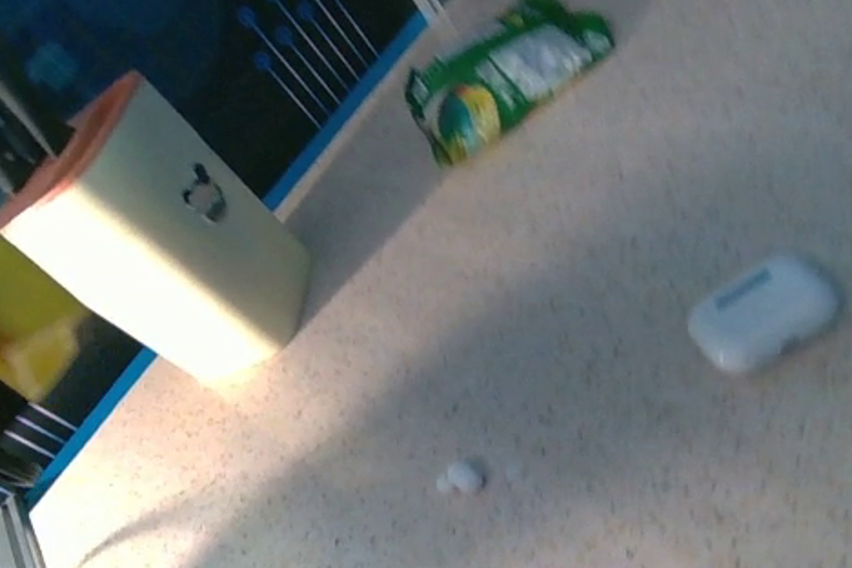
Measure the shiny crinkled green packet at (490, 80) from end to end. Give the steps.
True size ≈ 16.4 cm
Endpoints: (419, 126), (597, 13)
Size in pixels = sqrt((597 - 419)^2 + (126 - 13)^2) = 211 px
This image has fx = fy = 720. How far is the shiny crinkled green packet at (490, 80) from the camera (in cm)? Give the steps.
Depth = focal length * true size / size in pixels = 720 * 16.4 / 211 = 56.0 cm
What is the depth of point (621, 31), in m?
0.542
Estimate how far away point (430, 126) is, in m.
0.572
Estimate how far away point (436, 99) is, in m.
0.571
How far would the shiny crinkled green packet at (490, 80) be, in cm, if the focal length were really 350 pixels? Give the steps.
Depth = focal length * true size / size in pixels = 350 * 16.4 / 211 = 27.2 cm
